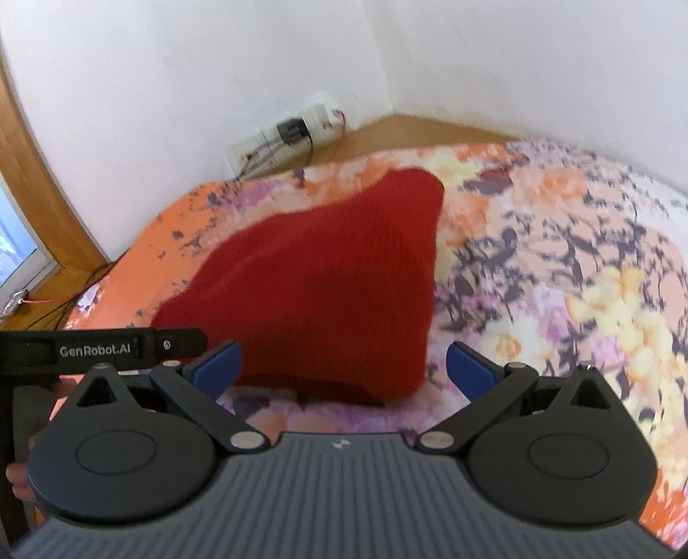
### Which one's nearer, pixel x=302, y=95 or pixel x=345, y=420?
pixel x=345, y=420

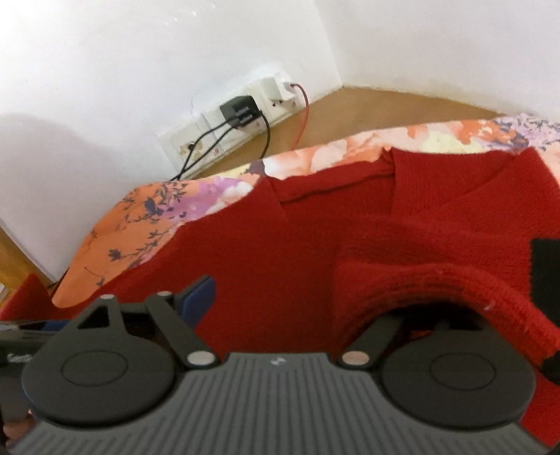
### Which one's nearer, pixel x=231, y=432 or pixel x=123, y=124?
pixel x=231, y=432

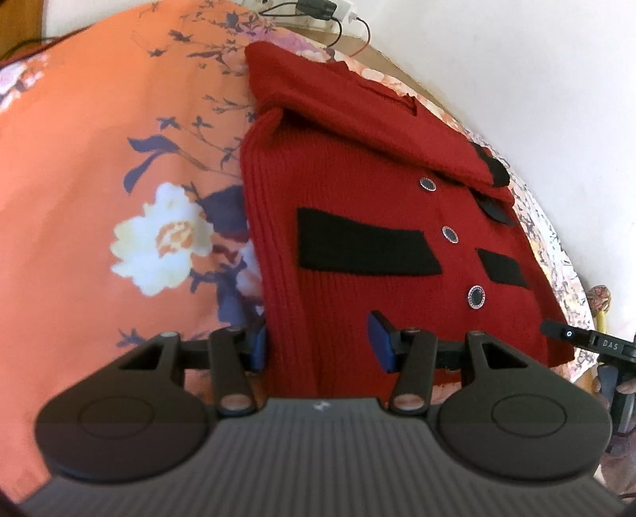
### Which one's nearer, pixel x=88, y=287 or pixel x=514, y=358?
pixel x=514, y=358

